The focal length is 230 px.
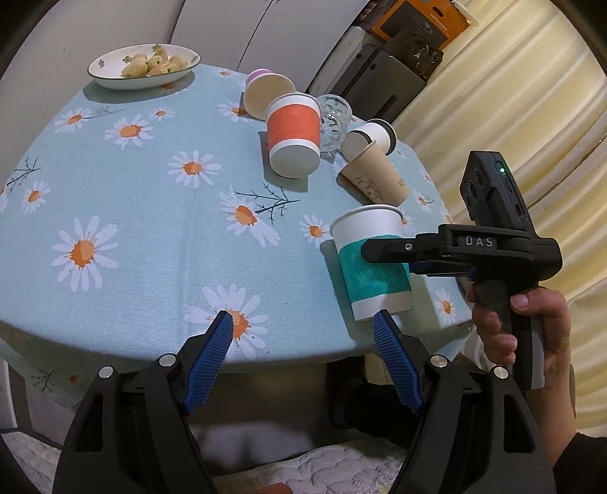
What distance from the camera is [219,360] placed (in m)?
0.094

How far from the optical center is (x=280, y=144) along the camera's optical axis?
0.220 metres

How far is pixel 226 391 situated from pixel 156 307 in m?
0.449

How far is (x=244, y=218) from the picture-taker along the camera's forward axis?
0.207 m

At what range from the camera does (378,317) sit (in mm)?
110

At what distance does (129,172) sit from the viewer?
0.544 feet

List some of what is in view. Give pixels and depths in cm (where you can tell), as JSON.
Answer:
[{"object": "pink-based cup", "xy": [265, 91], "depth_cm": 26.2}, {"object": "snack plate", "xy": [144, 68]}, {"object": "brown cup", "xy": [375, 178], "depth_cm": 28.2}, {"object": "orange-banded cup", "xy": [292, 135], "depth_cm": 22.0}, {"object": "daisy tablecloth", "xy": [132, 212], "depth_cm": 15.4}, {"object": "glass", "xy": [334, 117]}]

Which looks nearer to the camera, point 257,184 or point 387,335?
point 387,335

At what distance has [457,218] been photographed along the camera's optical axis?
880 mm

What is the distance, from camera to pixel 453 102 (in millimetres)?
832

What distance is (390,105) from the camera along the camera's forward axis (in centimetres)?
102.4

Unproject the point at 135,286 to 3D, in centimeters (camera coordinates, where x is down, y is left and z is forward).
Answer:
(2.3, 12.0, 13.3)

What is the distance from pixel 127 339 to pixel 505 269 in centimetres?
27.5

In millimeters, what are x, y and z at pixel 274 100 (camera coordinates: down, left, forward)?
(-189, 37, 245)

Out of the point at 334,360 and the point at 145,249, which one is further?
the point at 334,360

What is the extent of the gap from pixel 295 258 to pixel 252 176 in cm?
10.2

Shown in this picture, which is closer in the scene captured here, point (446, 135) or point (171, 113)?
point (171, 113)

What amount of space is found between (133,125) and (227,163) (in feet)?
0.443
